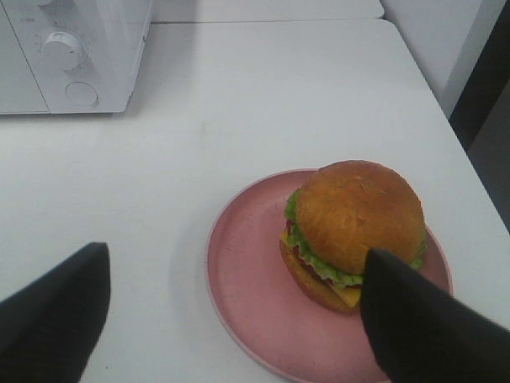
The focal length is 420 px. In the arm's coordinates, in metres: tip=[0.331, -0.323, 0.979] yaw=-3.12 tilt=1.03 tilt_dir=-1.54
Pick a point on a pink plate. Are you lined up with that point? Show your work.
Pink plate: at (249, 291)
Where the gripper would land, going straight down: below the picture
Offset right in the picture ≈ 0.010 m
Offset up in the picture ≈ 0.091 m
Picture right, in the arm's axes = (cos(yaw), sin(yaw)) = (cos(-3.12), sin(-3.12)) = (-1.000, -0.022)
Picture up, in the arm's axes = (-sin(yaw), cos(yaw)) = (0.022, -1.000)
Move = offset right × picture right + offset up × picture up = 0.010 × (-1.000, -0.022) + 0.091 × (0.022, -1.000) = (-0.008, -0.091) m
Goal = tip + move = (0.331, -0.323) + (-0.008, -0.091) = (0.323, -0.414) m
Length of the move = √((-0.008)² + (-0.091)²) = 0.091 m
Lined up (within 0.02 m)? 0.091 ≥ 0.02, so no
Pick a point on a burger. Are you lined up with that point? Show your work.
Burger: at (354, 232)
Where the gripper would land, going straight down: below the picture
Offset right in the picture ≈ 0.085 m
Offset up in the picture ≈ 0.101 m
Picture right, in the arm's axes = (cos(yaw), sin(yaw)) = (cos(-3.12), sin(-3.12)) = (-1.000, -0.022)
Picture up, in the arm's axes = (-sin(yaw), cos(yaw)) = (0.022, -1.000)
Move = offset right × picture right + offset up × picture up = 0.085 × (-1.000, -0.022) + 0.101 × (0.022, -1.000) = (-0.083, -0.103) m
Goal = tip + move = (0.331, -0.323) + (-0.083, -0.103) = (0.248, -0.426) m
Length of the move = √((-0.083)² + (-0.103)²) = 0.132 m
Lined up (within 0.02 m)? 0.132 ≥ 0.02, so no
